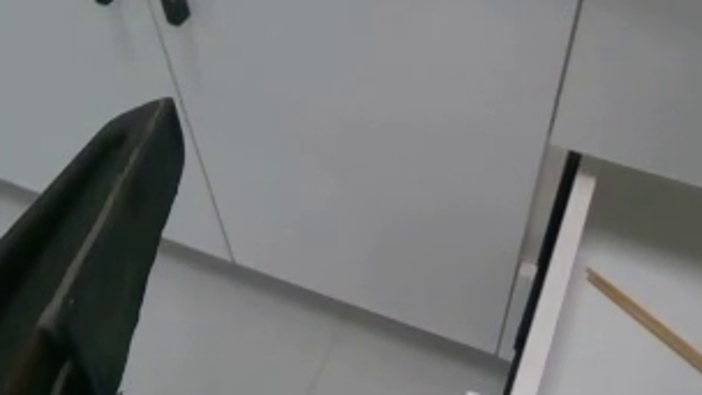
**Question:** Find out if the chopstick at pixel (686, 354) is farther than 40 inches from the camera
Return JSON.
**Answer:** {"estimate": false}

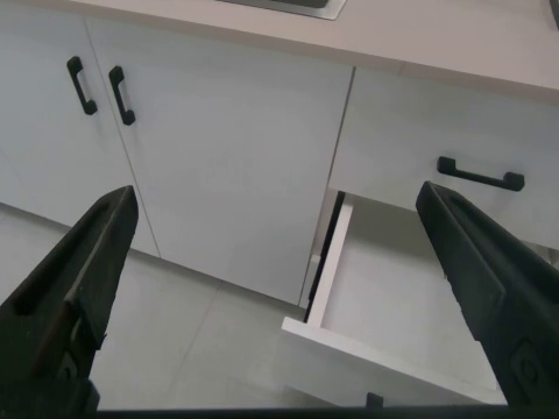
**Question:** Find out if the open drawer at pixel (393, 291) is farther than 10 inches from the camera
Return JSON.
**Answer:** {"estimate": true}

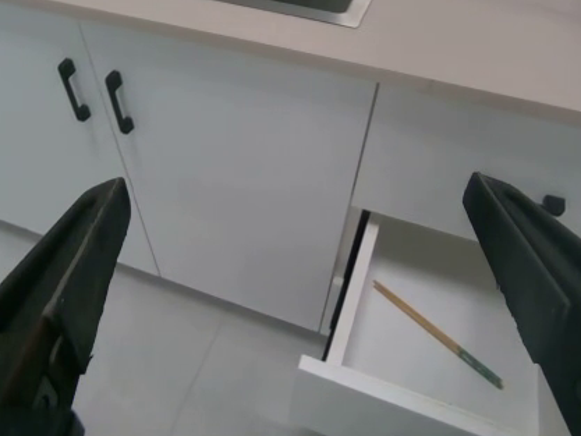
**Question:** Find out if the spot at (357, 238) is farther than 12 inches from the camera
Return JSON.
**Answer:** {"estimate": true}

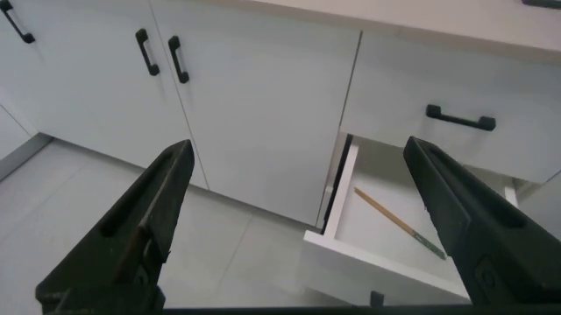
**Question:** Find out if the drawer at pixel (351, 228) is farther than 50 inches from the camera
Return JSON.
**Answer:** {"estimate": false}

